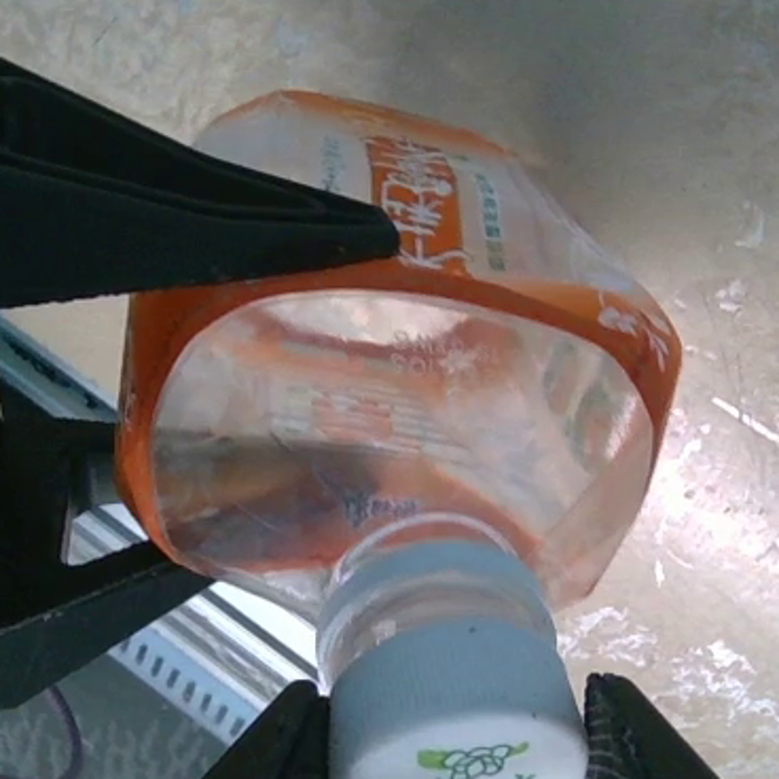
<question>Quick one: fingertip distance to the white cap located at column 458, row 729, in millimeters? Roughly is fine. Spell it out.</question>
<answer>Twelve millimetres.</answer>
